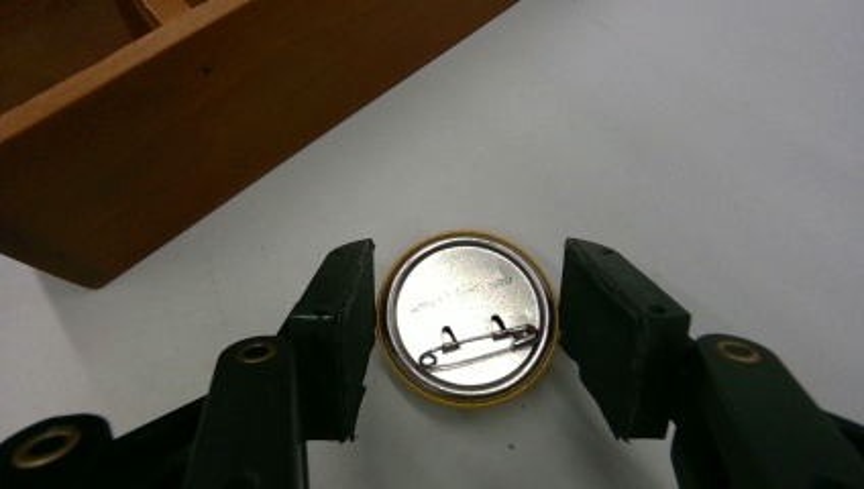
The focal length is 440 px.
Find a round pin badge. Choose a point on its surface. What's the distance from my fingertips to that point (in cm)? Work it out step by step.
Where the fingertips would meet: at (465, 278), depth ~ 11.2 cm
Round pin badge: at (465, 310), depth ~ 9.2 cm
Ahead = object depth - fingertip depth = 9.2 - 11.2 = -2.0 cm
Right of the fingertips ~ -0.2 cm
Down from the fingertips ~ 0.5 cm
Straight-line distance = sqrt(ahead**2 + right**2 + down**2) = sqrt((-2.0)**2 + (-0.2)**2 + 0.5**2) = 2.1 cm
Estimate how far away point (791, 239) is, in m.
0.12
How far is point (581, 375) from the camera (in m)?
0.09
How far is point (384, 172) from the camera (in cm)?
13.8
